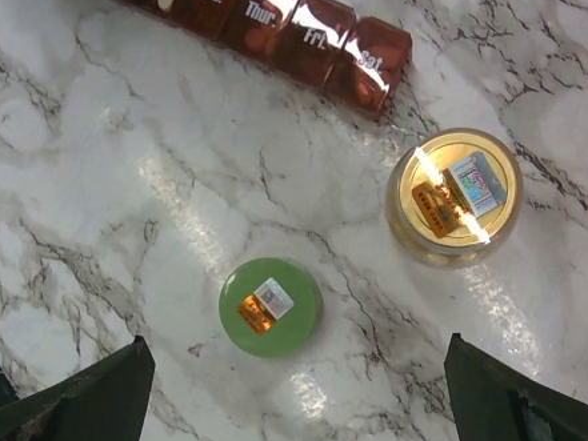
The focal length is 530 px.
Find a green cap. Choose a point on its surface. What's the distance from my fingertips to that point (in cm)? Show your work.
Where the fingertips would meet: pixel (296, 357), depth ~ 14.9 cm
Green cap: pixel (271, 305), depth ~ 25.6 cm
Ahead = object depth - fingertip depth = 25.6 - 14.9 = 10.7 cm
Right of the fingertips ~ -1.7 cm
Down from the fingertips ~ -1.1 cm
Distance = sqrt(ahead**2 + right**2 + down**2) = sqrt(10.7**2 + (-1.7)**2 + (-1.1)**2) = 10.9 cm
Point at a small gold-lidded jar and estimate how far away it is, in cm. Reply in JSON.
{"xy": [455, 188], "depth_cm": 16.4}
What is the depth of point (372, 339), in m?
0.266
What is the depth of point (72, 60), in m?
0.286
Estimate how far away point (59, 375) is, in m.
0.296
